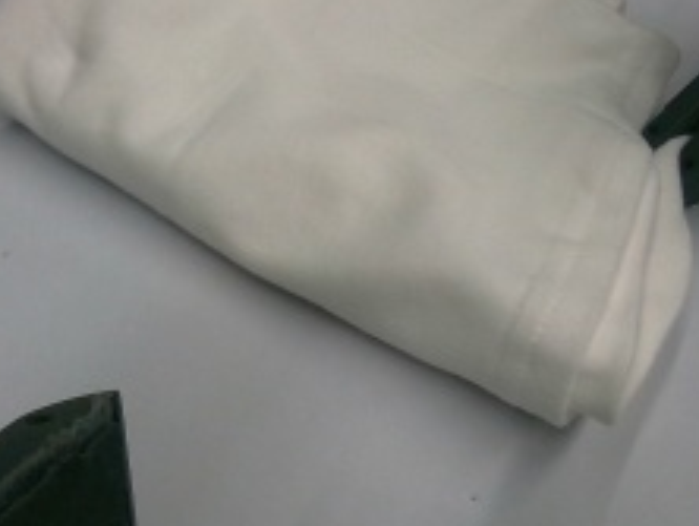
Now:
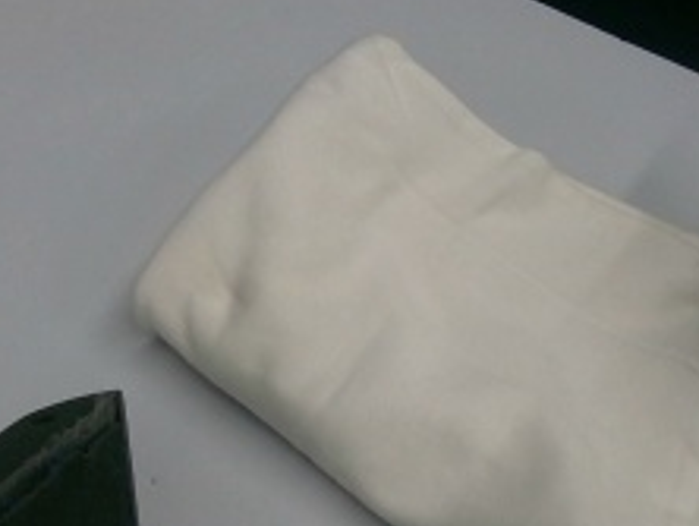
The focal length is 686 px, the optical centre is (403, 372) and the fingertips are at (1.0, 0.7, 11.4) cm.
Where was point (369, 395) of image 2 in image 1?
[228, 139]
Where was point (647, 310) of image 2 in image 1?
[543, 64]
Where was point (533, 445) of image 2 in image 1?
[407, 179]
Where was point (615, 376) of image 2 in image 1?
[504, 122]
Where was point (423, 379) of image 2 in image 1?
[288, 123]
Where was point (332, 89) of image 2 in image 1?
out of view
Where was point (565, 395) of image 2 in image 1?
[446, 136]
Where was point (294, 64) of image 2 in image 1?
out of view
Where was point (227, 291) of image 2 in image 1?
[69, 49]
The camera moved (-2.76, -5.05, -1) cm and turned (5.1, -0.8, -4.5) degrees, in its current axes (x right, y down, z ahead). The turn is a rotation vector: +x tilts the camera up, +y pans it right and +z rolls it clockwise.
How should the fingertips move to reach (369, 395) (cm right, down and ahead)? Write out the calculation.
Same point in image 1: (228, 139)
Lens distortion: small
Corrected for the turn = (228, 139) rotated by (-5.1, 0.8, 4.5) degrees = (259, 194)
Shift in y = 194 - 395 = -201 px
Pixels from centre = 194 - 372 = -178 px
Depth = (focal length * move down - pixels from centre * move ahead) / shift = (686 * (-5.05) - (-178) * (-1)) / (-201) = (-3464.3 - 178) / (-201) = -3642.3 / (-201) = 18.1 cm
Right of the camera = (x - centre x) * depth / focal length = (369 - 403) * 18.1 / 686 = -0.9 cm
Down from the camera = (y - centre y) * depth / focal length = (395 - 372) * 18.1 / 686 = 0.6 cm
From the fingertips = (right, down, depth) - fingertips = (-0.9, 0.6, 18.1) - (1.0, 0.7, 11.4) = (-1.9, -0.1, 6.7) cm
Between the fingers? no
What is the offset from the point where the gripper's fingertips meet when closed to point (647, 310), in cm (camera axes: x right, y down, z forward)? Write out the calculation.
Same point in image 1: (543, 64)
Lens distortion: small
Corrected for the turn = (543, 64) rotated by (-5.1, 0.8, 4.5) degrees = (569, 146)
Shift in y = 146 - 310 = -164 px
Pixels from centre = 146 - 372 = -226 px
Depth = (focal length * move down - pixels from centre * move ahead) / shift = (686 * (-5.05) - (-226) * (-1)) / (-164) = (-3464.3 - 226) / (-164) = -3690.3 / (-164) = 22.5 cm
Right of the camera = (x - centre x) * depth / focal length = (647 - 403) * 22.5 / 686 = 8.0 cm
Down from the camera = (y - centre y) * depth / focal length = (310 - 372) * 22.5 / 686 = -2.0 cm
From the fingertips = (right, down, depth) - fingertips = (8.0, -2.0, 22.5) - (1.0, 0.7, 11.4) = (7.0, -2.7, 11.1) cm
Between the fingers? no
